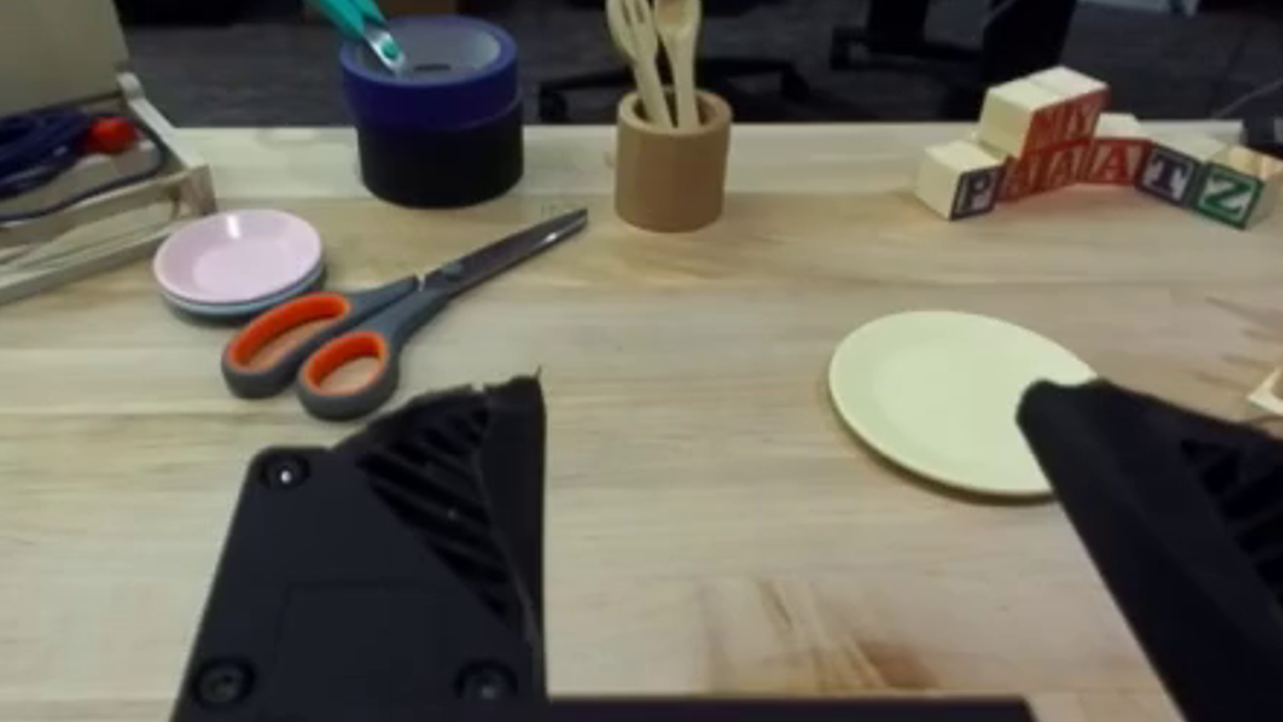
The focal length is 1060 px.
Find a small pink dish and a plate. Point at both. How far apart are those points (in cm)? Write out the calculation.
Small pink dish: pixel (240, 257), depth ≈ 52.2 cm
Plate: pixel (938, 371), depth ≈ 45.9 cm
Gap across the image ≈ 32.5 cm
Depth gap = 52.2 - 45.9 = 6.3 cm
Total distance = sqrt(gap across the image^2 + depth gap^2) = sqrt(32.5^2 + 6.3^2) = 33.1 cm
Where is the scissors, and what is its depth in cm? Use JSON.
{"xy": [330, 330], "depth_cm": 47.2}
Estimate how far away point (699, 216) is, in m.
0.56
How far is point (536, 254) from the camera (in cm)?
54.3
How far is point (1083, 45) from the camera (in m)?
2.99
